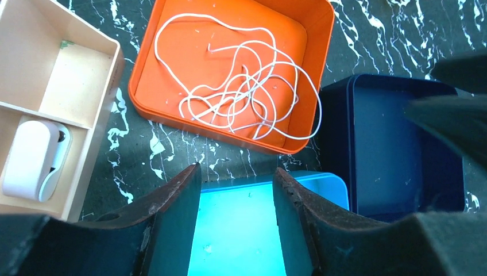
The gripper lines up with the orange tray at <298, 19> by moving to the right.
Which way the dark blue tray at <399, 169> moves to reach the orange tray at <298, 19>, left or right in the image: left.
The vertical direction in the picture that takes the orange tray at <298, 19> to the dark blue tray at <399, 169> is down.
